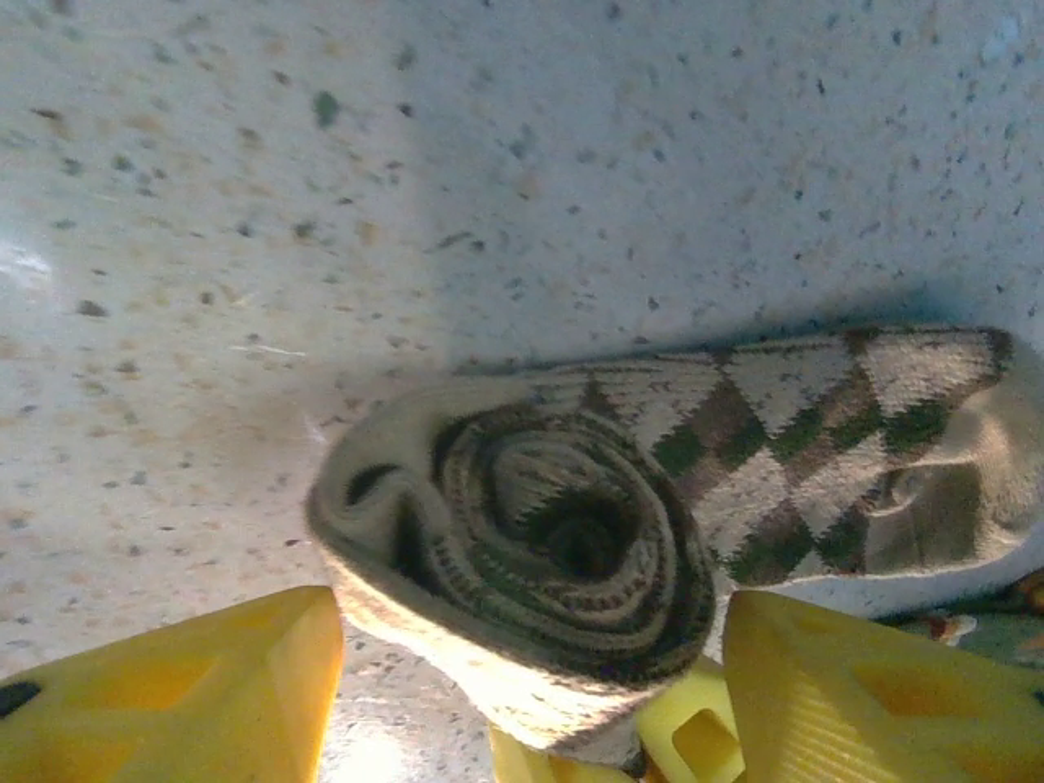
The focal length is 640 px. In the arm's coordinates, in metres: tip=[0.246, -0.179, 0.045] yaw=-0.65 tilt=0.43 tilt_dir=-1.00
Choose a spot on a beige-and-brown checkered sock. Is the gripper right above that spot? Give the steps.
Beige-and-brown checkered sock: pixel (555, 522)
Going straight down, the gripper lands at: (455, 470)
Gap right in the picture ≈ 0.008 m
Gap up in the picture ≈ 0.010 m (measured in the arm's xy plane; from this camera angle, the point appears below the landing spot)
Picture right, in the arm's axes = (cos(yaw), sin(yaw)) = (cos(-0.65), sin(-0.65)) = (0.796, -0.605)
Picture up, in the arm's axes = (-sin(yaw), cos(yaw)) = (0.605, 0.796)
Move = gap right * picture right + gap up * picture up = 0.008 * (0.796, -0.605) + 0.010 * (0.605, 0.796) = (0.012, 0.003) m
Goal = tip + move = (0.246, -0.179) + (0.012, 0.003) = (0.258, -0.176) m
Distance to move = sqrt(0.012^2 + 0.003^2) = 0.012 m
Lined up (within 0.02 m)? 0.012 < 0.02, so yes
